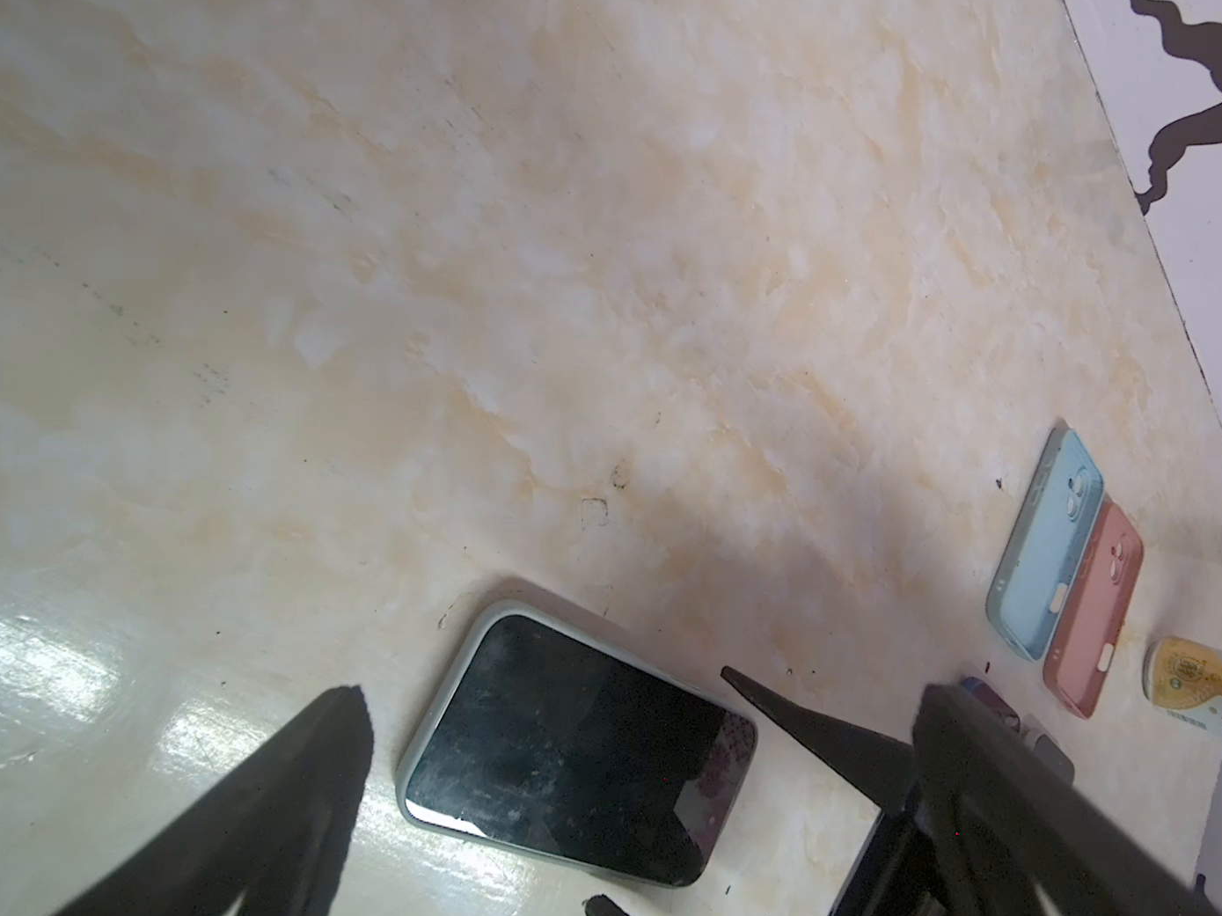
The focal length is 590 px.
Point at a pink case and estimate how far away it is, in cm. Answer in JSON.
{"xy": [1096, 608], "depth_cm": 47.3}
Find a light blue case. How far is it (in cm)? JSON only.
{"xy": [1066, 487], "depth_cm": 44.3}
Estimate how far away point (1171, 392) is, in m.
0.545
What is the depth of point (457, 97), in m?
0.210
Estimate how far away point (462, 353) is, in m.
0.213
